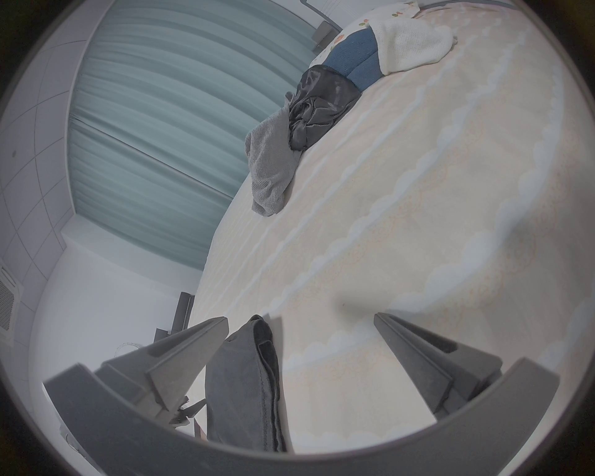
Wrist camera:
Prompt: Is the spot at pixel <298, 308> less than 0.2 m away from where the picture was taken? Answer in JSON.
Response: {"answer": true}

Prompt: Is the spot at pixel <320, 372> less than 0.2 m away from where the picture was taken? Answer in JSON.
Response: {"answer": true}

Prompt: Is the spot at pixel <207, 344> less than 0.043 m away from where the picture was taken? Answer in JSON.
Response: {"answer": false}

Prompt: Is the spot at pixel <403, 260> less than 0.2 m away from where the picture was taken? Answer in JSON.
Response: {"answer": true}

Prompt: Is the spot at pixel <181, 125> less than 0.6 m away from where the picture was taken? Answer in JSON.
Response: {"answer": false}

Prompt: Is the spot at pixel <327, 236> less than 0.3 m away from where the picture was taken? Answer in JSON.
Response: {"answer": true}

